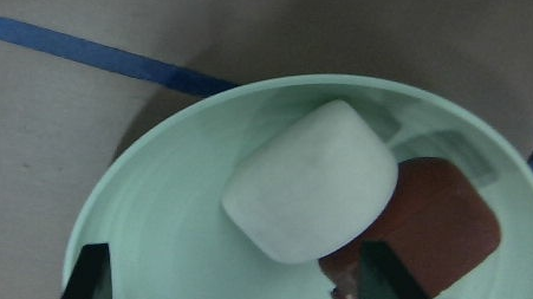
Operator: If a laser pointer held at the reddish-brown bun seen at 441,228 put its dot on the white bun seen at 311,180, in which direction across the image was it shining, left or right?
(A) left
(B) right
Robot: A
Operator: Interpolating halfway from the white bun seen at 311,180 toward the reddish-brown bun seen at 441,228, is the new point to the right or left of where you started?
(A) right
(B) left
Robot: A
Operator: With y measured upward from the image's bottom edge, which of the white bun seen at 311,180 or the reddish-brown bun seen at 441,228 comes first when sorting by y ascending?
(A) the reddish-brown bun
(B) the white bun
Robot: A
